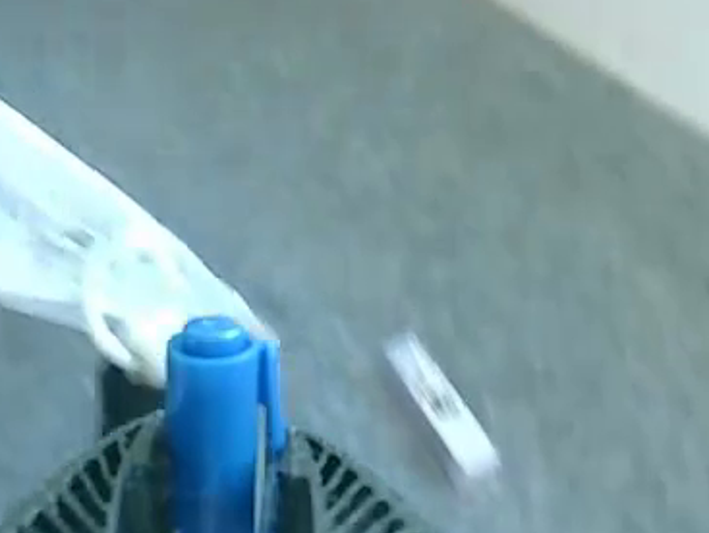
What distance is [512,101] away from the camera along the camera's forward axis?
48.6 centimetres

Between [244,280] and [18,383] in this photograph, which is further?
[244,280]

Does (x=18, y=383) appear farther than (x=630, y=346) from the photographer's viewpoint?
No

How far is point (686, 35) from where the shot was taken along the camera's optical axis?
480mm

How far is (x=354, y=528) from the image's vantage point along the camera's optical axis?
4.09 inches

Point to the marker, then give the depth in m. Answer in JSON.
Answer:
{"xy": [215, 431], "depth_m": 0.117}

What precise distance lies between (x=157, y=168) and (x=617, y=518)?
0.815 ft

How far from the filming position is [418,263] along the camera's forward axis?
15.67 inches

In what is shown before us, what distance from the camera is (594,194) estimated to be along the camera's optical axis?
44.9 centimetres

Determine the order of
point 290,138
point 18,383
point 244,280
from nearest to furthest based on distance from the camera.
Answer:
point 18,383 < point 244,280 < point 290,138

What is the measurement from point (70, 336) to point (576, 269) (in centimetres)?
22.9

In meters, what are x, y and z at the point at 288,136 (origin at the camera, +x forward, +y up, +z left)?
(0.438, 0.066, 0.033)

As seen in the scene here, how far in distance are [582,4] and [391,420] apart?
0.294 metres

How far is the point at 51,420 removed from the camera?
31.8 cm

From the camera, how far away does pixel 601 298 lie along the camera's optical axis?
0.404 meters

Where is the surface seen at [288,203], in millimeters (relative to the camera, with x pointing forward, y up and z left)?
(409, 30, 31)

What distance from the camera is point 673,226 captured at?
0.442m

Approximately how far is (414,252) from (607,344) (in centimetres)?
9.2
